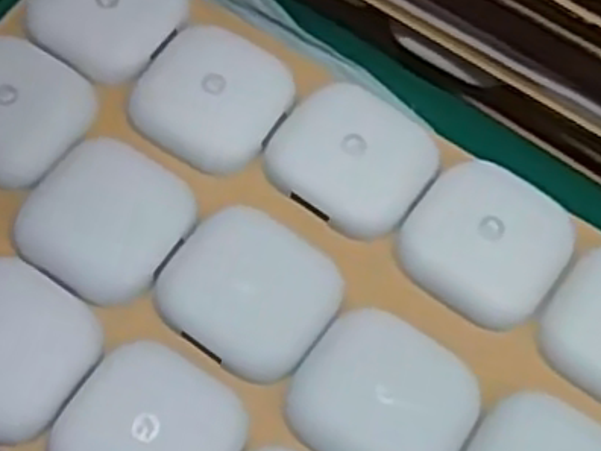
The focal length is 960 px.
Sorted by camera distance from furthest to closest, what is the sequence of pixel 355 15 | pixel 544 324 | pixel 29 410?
1. pixel 355 15
2. pixel 544 324
3. pixel 29 410

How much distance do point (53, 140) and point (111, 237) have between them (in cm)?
5.4

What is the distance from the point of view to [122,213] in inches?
15.52

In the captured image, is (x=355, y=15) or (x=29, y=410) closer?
(x=29, y=410)

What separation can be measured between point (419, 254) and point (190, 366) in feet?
0.349

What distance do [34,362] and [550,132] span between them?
26.2 cm

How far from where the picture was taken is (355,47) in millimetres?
481

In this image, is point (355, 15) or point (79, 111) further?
point (355, 15)

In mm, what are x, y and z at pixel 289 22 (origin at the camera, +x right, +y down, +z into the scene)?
(-6, -102, 483)

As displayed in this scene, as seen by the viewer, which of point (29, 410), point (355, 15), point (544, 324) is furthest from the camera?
point (355, 15)

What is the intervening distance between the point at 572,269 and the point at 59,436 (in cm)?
21.7

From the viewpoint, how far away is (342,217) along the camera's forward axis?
406 millimetres

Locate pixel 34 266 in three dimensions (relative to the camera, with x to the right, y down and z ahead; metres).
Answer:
(-0.108, 0.017, 0.382)

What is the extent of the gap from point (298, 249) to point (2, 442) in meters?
0.141

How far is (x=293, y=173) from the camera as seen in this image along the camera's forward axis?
412 millimetres

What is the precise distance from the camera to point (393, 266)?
40.4cm

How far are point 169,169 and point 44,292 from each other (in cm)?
7.5

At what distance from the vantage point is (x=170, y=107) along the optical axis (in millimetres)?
419

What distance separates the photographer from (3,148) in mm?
401

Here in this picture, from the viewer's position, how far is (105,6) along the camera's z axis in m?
0.434

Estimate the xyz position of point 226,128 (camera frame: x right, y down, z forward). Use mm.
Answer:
(-32, -42, 418)

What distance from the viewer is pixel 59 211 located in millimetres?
392

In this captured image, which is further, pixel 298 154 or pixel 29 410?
pixel 298 154
